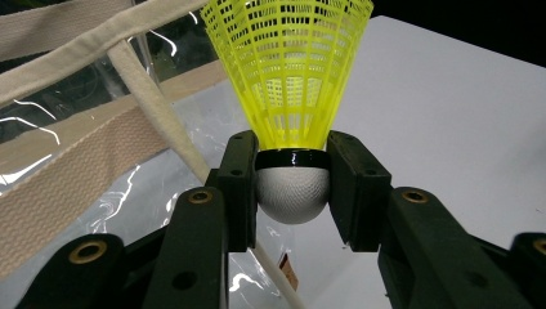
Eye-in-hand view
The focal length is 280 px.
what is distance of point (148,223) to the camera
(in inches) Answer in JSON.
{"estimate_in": 10.1}
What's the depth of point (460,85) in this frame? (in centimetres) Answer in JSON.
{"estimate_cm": 39.6}
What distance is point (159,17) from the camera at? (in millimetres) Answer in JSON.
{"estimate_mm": 117}
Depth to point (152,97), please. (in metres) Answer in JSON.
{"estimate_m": 0.120}
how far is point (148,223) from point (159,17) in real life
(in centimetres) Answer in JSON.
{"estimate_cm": 19.6}
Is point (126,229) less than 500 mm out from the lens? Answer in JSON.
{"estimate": true}
